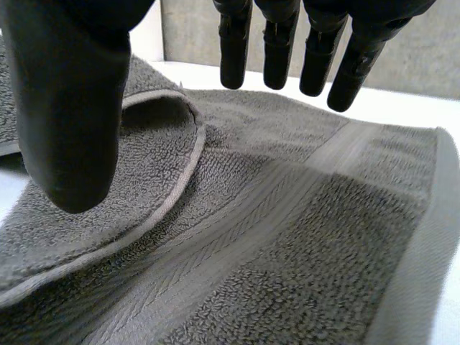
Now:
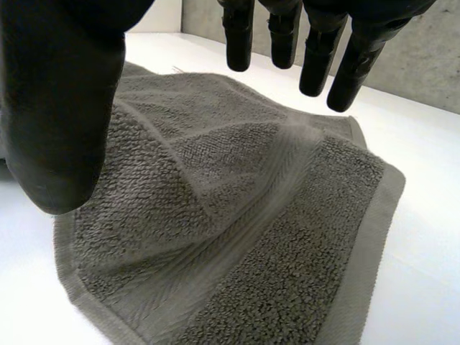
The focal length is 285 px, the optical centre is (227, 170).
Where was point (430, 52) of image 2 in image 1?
[432, 40]
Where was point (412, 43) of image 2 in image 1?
[411, 34]
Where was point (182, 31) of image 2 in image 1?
[165, 59]
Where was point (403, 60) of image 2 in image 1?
[404, 54]
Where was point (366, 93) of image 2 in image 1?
[368, 94]
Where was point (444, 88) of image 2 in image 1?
[456, 76]
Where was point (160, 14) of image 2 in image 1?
[140, 44]
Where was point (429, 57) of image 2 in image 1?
[432, 45]
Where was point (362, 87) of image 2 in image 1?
[363, 88]
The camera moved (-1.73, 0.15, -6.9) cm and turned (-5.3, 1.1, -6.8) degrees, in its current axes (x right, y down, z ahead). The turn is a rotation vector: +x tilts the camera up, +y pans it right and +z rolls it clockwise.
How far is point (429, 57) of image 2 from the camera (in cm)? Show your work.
Match in image 1: (432, 45)
Lens distortion: small
Without the rotation = (432, 45) rotated by (5.3, -1.1, 6.8) degrees = (447, 40)
Parallax in x = 447 - 429 = 18 px
Pixels from centre = 447 - 227 = 220 px
Depth = (focal length * move right - pixels from centre * move ahead) / parallax = (285 * (-1.73) - 220 * (-6.9)) / 18 = (-493.05 - (-1518)) / 18 = 1024.95 / 18 = 56.9 cm
